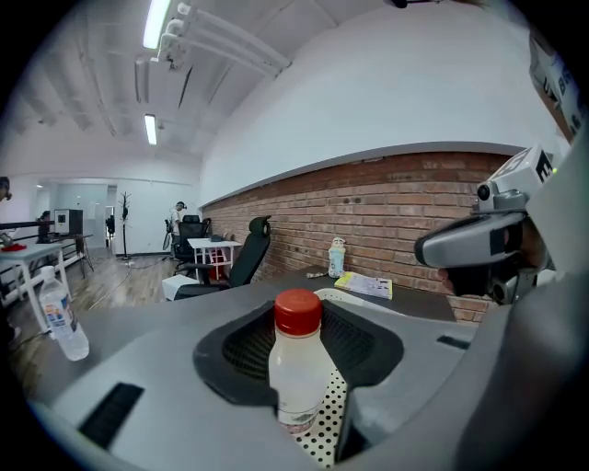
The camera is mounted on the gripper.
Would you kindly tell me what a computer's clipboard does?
It temporarily holds copied or cut content so that it can be pasted elsewhere.
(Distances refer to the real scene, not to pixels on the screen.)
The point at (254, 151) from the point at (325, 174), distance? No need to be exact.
around 35 inches
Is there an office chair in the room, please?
Yes, there is.
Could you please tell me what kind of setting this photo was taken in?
An indoor office or workshop space
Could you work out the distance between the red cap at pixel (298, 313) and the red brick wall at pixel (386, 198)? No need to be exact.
around 31 inches
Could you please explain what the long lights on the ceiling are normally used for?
They are normally used to light up the room.
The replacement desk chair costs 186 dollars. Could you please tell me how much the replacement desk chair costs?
186 dollars
